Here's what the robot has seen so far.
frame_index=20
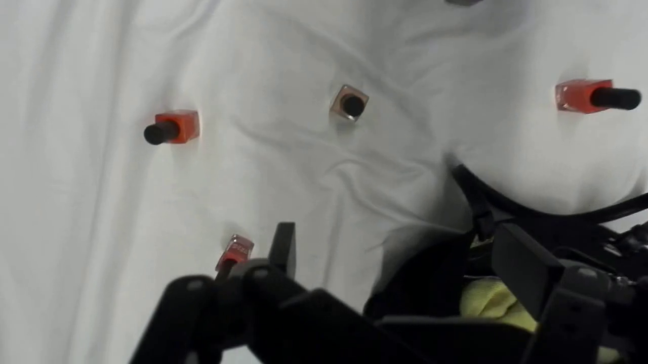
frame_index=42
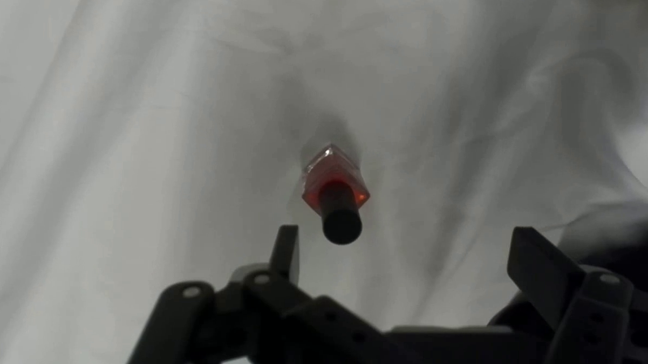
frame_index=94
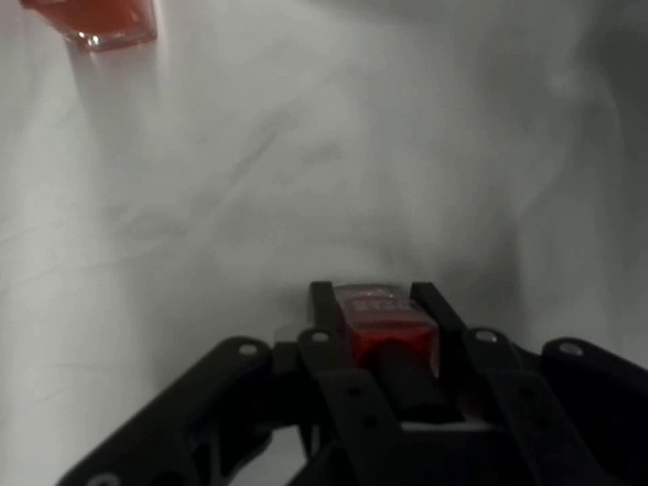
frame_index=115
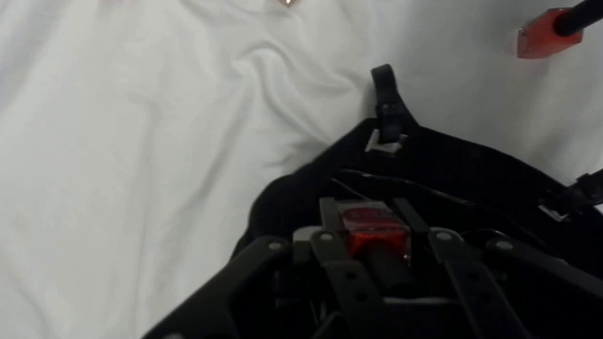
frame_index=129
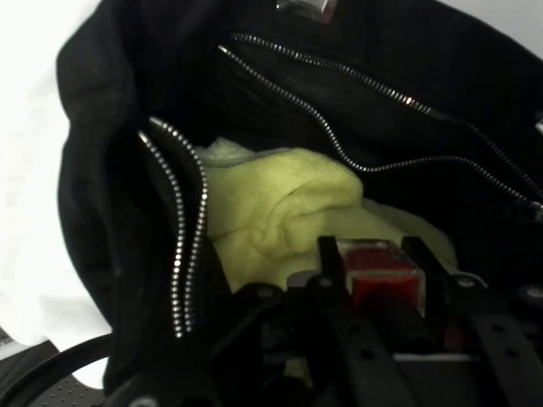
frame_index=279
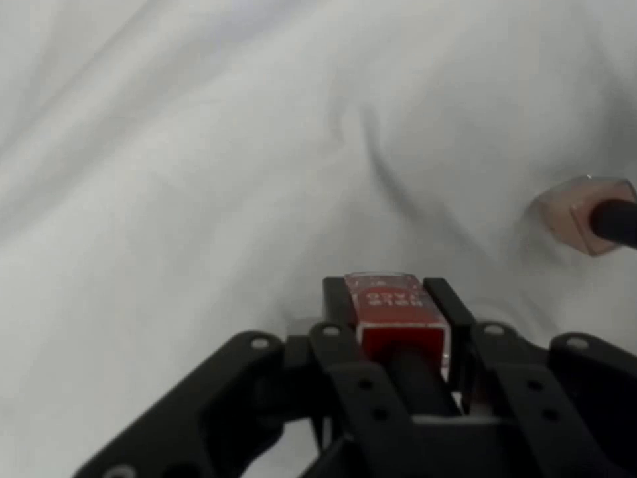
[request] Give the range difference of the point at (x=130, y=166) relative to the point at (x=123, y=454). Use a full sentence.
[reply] The point at (x=130, y=166) sits deeper in the scene than the point at (x=123, y=454), by 0.19 metres.
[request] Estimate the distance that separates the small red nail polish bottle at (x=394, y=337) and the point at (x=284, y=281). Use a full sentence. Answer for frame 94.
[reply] The small red nail polish bottle at (x=394, y=337) and the point at (x=284, y=281) are 0.06 metres apart.
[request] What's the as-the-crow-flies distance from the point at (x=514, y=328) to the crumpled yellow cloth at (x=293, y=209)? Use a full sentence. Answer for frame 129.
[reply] In the real scene, the point at (x=514, y=328) and the crumpled yellow cloth at (x=293, y=209) are separated by 0.15 metres, point to point.
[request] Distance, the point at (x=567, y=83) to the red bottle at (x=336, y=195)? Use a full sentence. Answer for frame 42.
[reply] Going straight from the point at (x=567, y=83) to the red bottle at (x=336, y=195) covers 0.16 metres.
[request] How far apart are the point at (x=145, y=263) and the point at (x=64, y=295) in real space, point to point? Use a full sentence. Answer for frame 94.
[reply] The real-world distance between the point at (x=145, y=263) and the point at (x=64, y=295) is approximately 0.03 metres.
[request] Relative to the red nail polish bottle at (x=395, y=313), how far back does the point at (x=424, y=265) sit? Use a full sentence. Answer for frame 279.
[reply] Seen from the camera, the point at (x=424, y=265) lies further off than the red nail polish bottle at (x=395, y=313) by about 0.13 metres.
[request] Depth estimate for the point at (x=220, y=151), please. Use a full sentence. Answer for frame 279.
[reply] Seen from the camera, the point at (x=220, y=151) lies at a depth of 0.27 metres.
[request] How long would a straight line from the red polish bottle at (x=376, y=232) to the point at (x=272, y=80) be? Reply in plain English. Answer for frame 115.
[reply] Straight-line distance, the red polish bottle at (x=376, y=232) to the point at (x=272, y=80): 0.24 metres.
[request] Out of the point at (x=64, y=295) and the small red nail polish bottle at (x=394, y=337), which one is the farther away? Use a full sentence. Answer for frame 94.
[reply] Of the two, the point at (x=64, y=295) and the small red nail polish bottle at (x=394, y=337), the farther is the point at (x=64, y=295).
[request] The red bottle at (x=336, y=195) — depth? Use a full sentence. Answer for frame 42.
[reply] The depth of the red bottle at (x=336, y=195) is 0.18 metres.
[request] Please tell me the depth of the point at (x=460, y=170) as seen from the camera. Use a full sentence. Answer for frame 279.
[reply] The distance between the camera and the point at (x=460, y=170) comes out to 0.25 metres.
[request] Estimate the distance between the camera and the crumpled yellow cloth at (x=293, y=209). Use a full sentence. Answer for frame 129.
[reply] As far as I can tell, the crumpled yellow cloth at (x=293, y=209) is 0.24 metres from the camera.
